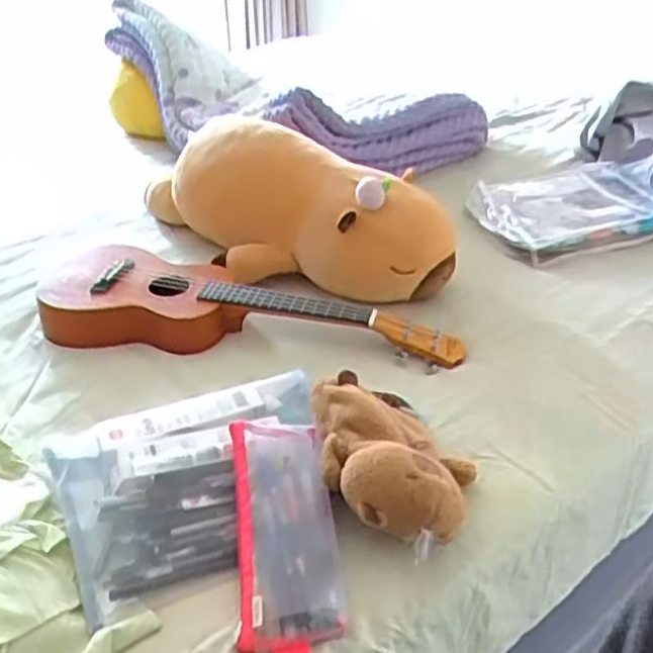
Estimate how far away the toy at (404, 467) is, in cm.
77.6
